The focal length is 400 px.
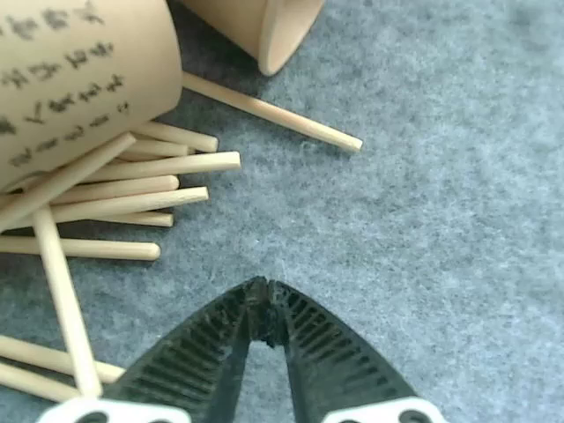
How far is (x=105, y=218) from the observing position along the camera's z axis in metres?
0.135

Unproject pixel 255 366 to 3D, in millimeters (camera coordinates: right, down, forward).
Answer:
(-13, 52, 134)

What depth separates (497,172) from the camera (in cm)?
14.8

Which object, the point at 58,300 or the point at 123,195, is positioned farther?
the point at 123,195

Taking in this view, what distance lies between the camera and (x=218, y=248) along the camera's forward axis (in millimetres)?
139

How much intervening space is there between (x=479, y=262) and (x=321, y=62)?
94 millimetres

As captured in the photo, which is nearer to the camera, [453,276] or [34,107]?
[34,107]

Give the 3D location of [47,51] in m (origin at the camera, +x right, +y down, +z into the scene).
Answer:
(-0.051, -0.033, 0.082)

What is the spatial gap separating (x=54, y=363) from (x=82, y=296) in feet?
0.072

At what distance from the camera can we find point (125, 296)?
0.444ft

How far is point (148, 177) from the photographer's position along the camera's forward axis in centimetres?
13.5

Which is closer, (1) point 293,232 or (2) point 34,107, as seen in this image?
(2) point 34,107

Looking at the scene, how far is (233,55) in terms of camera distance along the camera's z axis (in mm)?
151

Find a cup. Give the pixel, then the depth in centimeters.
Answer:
(70, 79), 8.9 centimeters

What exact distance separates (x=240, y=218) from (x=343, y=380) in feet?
0.236

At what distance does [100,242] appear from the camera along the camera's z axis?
0.130m

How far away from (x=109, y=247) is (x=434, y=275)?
11.1 cm

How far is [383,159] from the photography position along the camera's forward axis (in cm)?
14.7
